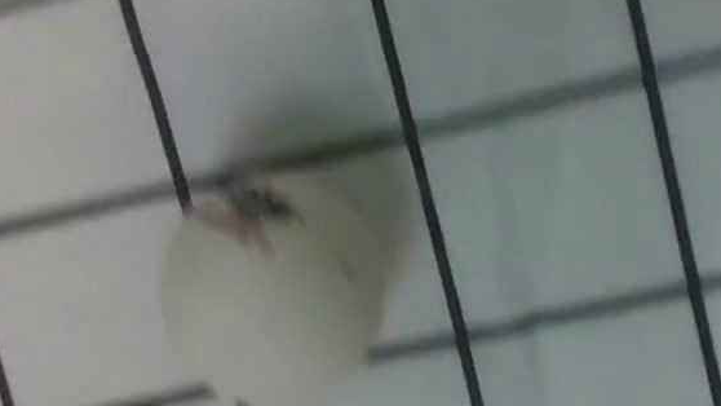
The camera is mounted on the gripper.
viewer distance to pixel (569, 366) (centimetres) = 23.1
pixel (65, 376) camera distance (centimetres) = 25.2
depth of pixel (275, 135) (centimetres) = 23.4
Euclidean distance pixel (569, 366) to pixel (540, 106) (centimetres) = 5.3
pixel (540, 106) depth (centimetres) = 22.3
